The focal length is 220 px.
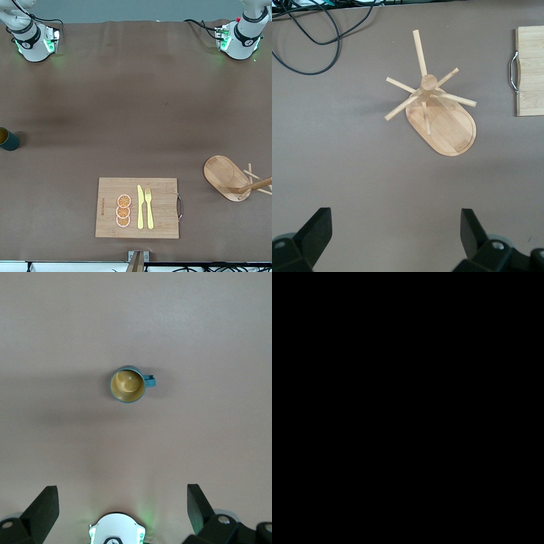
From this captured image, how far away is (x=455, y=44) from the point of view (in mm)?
608

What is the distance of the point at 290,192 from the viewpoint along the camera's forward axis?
63.6 centimetres

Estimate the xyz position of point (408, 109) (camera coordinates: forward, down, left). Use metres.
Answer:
(0.608, -0.074, -0.003)

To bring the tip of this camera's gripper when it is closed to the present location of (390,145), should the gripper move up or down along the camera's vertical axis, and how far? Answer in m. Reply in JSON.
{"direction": "up", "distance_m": 0.037}

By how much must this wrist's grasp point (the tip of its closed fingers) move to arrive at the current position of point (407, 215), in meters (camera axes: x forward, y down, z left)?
(0.471, 0.166, -0.007)

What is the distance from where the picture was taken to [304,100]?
2.045 ft

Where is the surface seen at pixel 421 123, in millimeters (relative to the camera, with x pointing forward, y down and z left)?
(609, -33, -37)

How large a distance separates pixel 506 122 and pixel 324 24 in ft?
1.90

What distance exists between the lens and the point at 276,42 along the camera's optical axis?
61.6 cm

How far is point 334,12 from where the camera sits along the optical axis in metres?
0.61

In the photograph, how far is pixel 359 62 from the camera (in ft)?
2.02

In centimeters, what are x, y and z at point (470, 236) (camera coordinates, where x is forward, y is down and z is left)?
(12.5, 5.8, -3.6)

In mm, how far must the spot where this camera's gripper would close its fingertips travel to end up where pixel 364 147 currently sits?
478

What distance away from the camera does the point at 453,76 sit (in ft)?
2.01

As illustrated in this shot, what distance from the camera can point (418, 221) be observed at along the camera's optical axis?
2.082ft

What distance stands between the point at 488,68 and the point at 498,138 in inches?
7.76

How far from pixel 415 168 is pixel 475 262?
21.38 inches

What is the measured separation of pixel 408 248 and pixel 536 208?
15.30 inches

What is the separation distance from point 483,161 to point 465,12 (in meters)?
0.42

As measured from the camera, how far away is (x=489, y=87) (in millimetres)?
612

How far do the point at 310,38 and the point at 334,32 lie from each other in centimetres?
7.1

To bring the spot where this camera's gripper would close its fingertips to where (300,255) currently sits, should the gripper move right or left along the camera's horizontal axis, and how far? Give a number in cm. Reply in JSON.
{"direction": "left", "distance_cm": 3.6}
